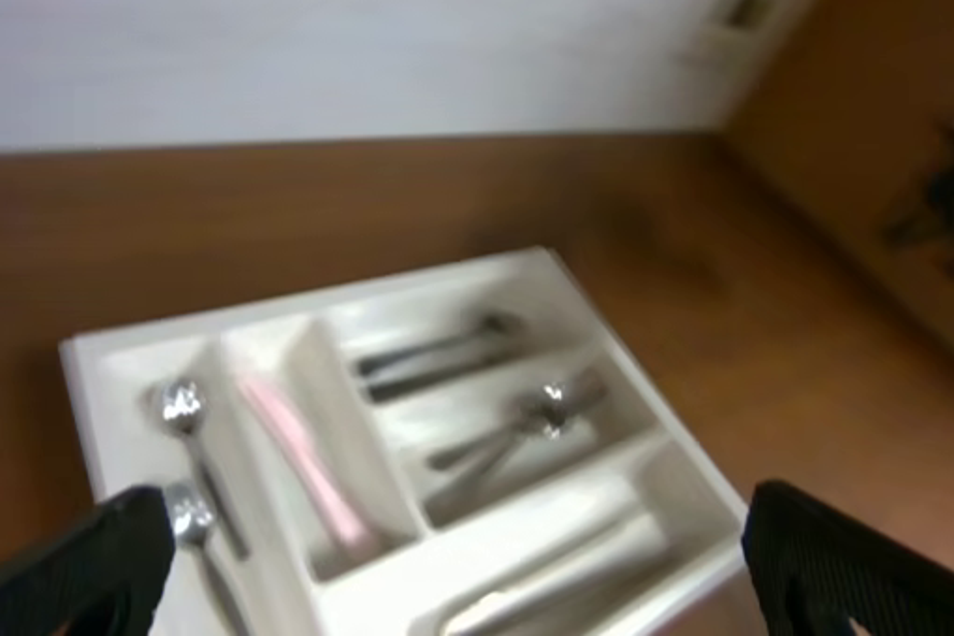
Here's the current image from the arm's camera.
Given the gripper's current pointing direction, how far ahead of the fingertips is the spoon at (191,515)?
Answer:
21.7 cm along the approach axis.
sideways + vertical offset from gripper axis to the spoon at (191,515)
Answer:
The gripper should go 17.4 cm left and 22.3 cm down.
